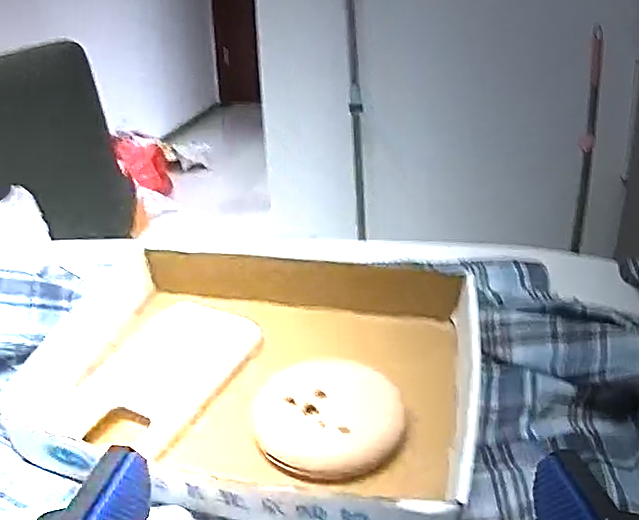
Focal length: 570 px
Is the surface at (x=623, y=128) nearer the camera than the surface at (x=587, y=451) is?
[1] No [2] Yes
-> [1]
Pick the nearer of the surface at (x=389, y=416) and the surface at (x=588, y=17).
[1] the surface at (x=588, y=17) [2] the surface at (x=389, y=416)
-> [2]
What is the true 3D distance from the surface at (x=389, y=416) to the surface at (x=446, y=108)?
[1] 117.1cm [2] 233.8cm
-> [1]
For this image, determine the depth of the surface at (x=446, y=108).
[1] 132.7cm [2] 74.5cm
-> [1]
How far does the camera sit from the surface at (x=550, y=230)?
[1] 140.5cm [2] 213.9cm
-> [1]
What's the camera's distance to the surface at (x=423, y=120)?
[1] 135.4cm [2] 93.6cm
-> [1]
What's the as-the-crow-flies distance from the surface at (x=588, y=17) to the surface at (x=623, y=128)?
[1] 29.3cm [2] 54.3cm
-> [1]
